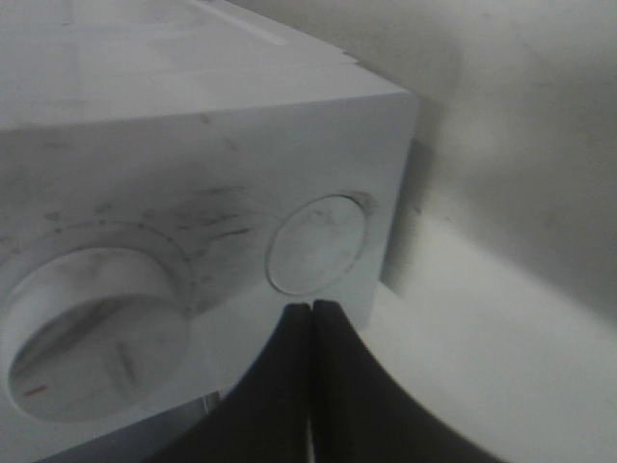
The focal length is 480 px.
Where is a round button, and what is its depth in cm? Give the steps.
Pixel: (318, 243)
Edges: (270, 280), (363, 210)
Size in the image = √((363 − 270)² + (280 − 210)²) = 116 px
Actual size ≈ 3.5 cm
Depth = focal length × actual size / size in the image = 480 × 3.5 / 116 = 14.5 cm
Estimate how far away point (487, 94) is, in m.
0.138
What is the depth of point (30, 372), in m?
0.096
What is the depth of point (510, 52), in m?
0.130
